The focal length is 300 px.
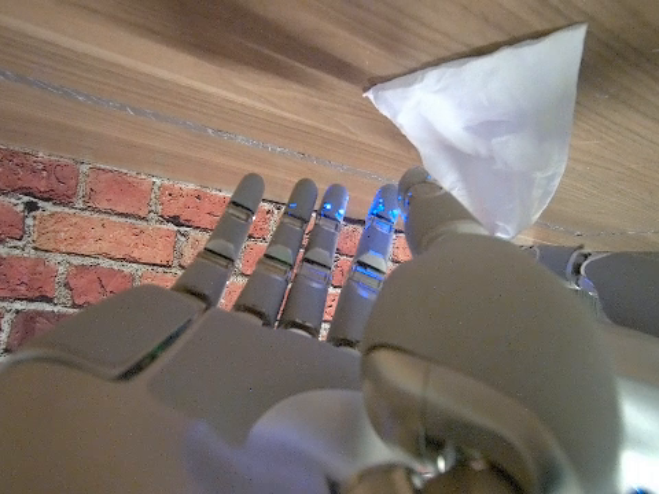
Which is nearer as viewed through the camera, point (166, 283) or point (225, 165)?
point (225, 165)

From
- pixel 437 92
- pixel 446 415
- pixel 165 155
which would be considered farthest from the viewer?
pixel 165 155

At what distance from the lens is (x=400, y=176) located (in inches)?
13.38

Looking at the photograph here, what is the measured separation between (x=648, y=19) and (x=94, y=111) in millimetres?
364

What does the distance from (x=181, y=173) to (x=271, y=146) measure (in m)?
0.22

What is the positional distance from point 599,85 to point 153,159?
0.44 metres

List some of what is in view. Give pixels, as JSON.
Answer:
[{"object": "tissue", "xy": [497, 125]}]

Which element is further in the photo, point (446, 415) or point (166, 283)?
point (166, 283)

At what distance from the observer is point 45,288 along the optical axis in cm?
43.2

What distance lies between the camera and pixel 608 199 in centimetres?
33.7

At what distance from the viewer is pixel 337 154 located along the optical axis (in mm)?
303

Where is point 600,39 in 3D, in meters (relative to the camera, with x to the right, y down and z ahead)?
(0.116, -0.082, 0.136)

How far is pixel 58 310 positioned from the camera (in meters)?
0.44

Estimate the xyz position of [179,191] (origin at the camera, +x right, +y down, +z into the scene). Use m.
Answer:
(-0.251, -0.085, 0.507)

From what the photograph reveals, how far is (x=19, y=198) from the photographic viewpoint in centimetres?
42.2

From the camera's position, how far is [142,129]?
29.9cm

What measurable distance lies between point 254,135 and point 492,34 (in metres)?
0.20

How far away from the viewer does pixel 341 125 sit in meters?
0.24
